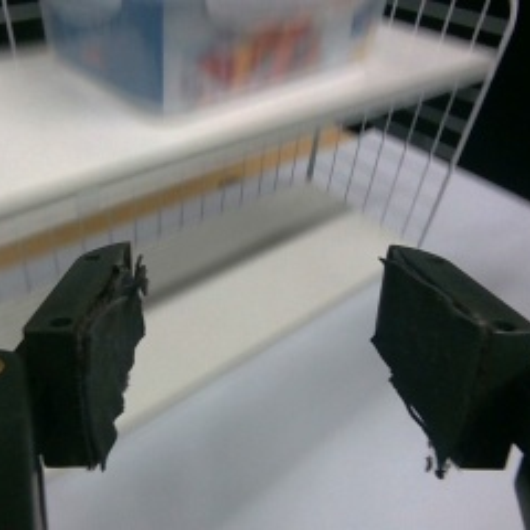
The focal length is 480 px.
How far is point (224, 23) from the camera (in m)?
0.22
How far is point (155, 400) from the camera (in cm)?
33.1
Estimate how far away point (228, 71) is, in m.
0.24
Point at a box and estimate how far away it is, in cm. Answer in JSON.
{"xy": [184, 54], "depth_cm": 21.5}
